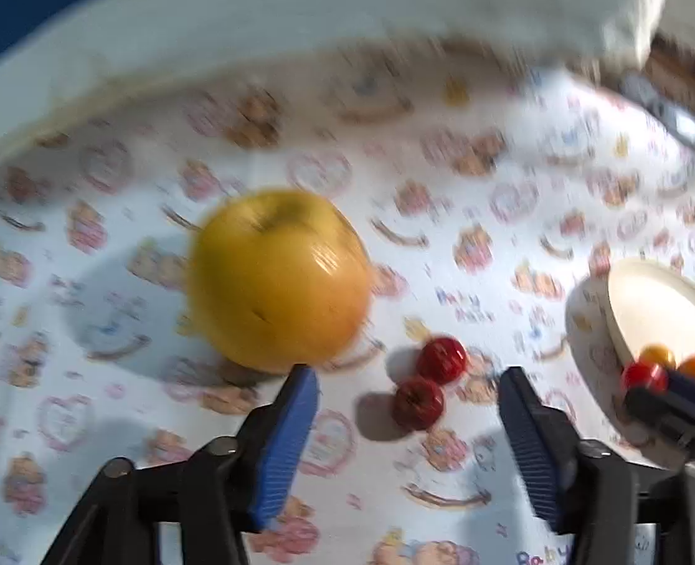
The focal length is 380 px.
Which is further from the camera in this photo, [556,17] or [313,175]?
[313,175]

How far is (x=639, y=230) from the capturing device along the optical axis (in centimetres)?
26.6

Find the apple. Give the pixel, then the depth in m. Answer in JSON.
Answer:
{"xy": [280, 278], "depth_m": 0.144}

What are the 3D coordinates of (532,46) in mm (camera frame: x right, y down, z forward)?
(46, -62, 77)

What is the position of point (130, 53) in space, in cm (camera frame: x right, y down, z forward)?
(-7.8, -7.6, 9.9)

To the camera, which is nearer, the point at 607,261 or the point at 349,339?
the point at 349,339

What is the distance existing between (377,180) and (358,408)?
0.129m

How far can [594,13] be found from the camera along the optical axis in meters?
0.065

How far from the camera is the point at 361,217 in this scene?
236 mm

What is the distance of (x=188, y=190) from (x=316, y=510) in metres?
0.180

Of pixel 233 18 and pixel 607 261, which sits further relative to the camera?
pixel 607 261

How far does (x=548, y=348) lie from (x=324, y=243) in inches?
6.54

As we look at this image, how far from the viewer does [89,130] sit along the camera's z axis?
16.9 centimetres

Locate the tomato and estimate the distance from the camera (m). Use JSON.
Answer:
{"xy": [644, 375], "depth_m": 0.135}

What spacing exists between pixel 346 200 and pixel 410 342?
0.092m

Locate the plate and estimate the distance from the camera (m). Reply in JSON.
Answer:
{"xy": [656, 306], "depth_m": 0.257}

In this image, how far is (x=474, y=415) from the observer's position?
184 millimetres

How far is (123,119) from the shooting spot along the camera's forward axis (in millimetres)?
171

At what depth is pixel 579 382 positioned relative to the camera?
205mm

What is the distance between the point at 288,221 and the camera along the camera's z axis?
15.5 cm
